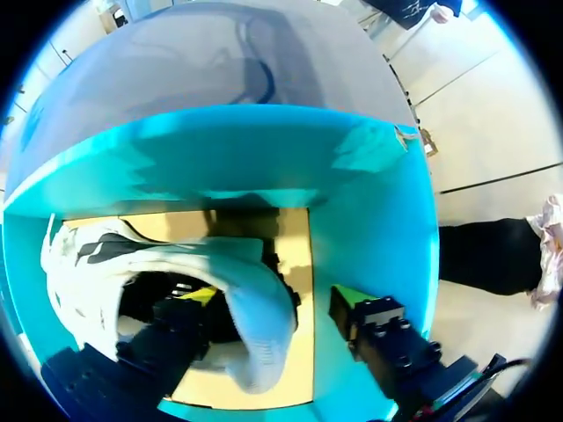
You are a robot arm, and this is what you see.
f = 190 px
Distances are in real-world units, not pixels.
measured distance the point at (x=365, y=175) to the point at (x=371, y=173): 0.5 centimetres
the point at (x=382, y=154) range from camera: 6.3 centimetres
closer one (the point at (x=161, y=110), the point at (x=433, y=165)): the point at (x=161, y=110)
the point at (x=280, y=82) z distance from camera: 20.3 centimetres
